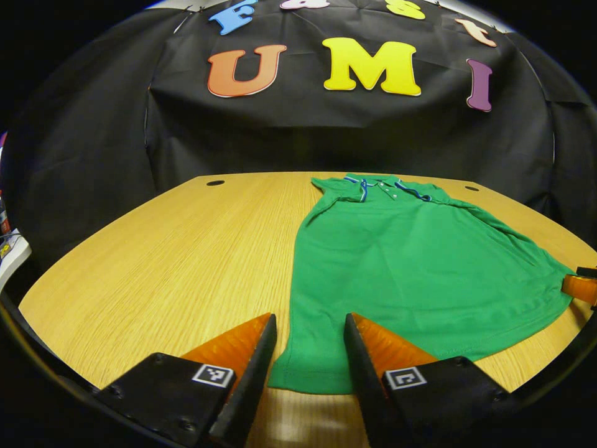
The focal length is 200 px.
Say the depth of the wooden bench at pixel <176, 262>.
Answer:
20.9 cm.
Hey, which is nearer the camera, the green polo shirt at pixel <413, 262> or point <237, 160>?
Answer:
The green polo shirt at pixel <413, 262>.
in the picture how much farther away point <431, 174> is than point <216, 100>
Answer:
9.4 cm.
